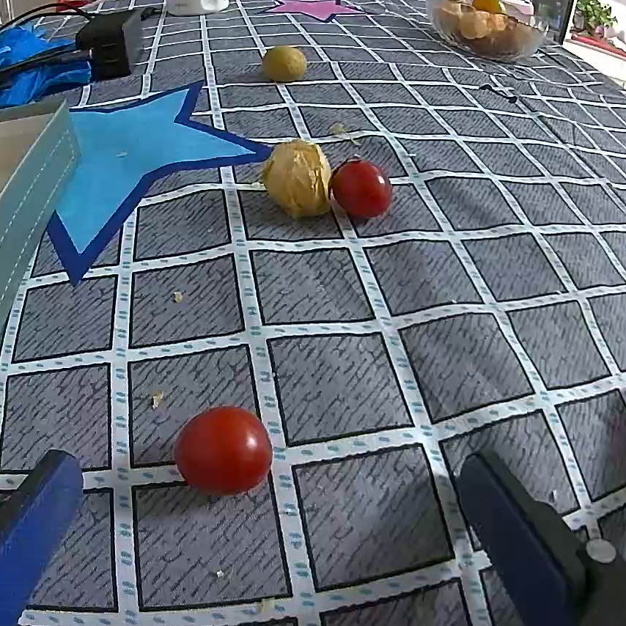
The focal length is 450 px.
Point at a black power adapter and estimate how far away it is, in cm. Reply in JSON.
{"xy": [109, 41], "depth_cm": 25.0}
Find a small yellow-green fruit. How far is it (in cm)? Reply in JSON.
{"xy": [283, 63], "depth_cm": 24.4}
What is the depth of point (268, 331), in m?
0.138
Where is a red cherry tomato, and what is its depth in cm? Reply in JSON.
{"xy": [224, 449], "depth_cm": 9.8}
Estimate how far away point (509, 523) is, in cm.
7.6
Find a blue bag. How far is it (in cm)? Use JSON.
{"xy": [24, 87], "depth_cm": 24.5}
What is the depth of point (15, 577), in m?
0.065
